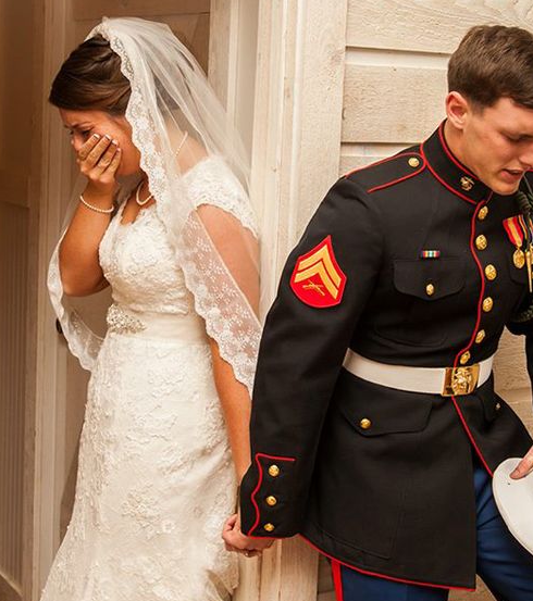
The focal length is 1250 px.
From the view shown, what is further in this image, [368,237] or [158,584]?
[158,584]

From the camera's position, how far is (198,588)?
240 centimetres

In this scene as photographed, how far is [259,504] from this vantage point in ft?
7.00

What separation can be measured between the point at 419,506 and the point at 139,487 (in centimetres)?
59

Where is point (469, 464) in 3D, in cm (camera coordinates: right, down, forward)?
(35, 28, 215)

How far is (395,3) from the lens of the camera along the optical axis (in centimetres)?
226

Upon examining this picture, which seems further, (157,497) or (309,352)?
(157,497)

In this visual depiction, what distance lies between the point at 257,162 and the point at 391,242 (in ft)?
1.22

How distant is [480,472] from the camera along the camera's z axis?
2.19m

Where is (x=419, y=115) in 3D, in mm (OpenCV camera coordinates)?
(284, -344, 2329)

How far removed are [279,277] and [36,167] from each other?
137cm

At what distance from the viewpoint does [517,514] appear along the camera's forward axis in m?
2.05

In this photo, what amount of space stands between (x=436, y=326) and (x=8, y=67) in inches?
79.7

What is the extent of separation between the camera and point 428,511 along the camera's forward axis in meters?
2.12

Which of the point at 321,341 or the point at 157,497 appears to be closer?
the point at 321,341

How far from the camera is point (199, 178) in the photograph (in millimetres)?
2328

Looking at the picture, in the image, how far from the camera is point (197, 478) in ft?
7.92

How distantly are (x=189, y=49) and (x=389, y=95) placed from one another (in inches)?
22.9

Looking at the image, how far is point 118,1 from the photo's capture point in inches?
119

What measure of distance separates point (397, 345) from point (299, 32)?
0.56 meters

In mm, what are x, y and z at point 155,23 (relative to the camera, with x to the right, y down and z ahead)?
(-225, -561, 2554)
